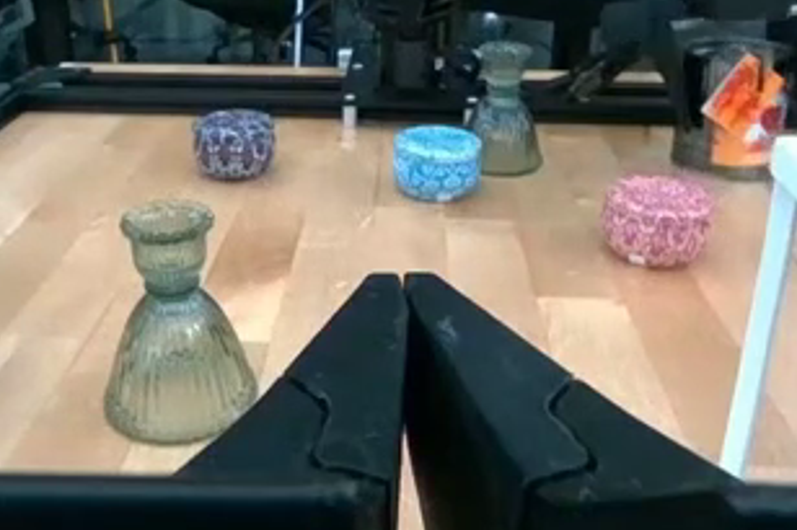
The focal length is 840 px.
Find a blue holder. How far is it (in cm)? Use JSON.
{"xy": [433, 159], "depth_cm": 58.7}
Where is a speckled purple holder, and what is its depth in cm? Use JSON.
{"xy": [234, 130], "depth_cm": 63.0}
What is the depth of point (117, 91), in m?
0.823
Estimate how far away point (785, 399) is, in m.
0.392
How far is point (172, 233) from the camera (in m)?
0.343
